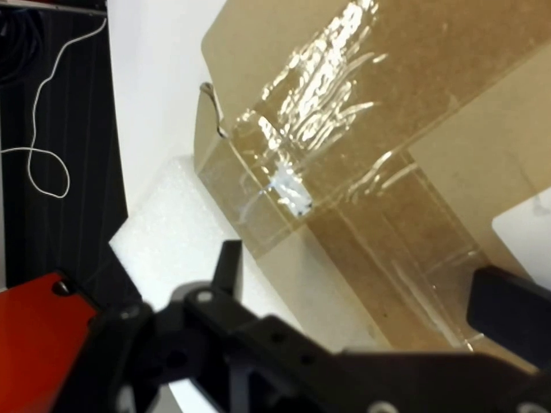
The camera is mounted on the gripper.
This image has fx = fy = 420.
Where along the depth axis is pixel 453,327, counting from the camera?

~17.1 centimeters

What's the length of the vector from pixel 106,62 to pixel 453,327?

~156.4 centimeters

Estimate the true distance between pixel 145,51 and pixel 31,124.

~192.4 centimeters

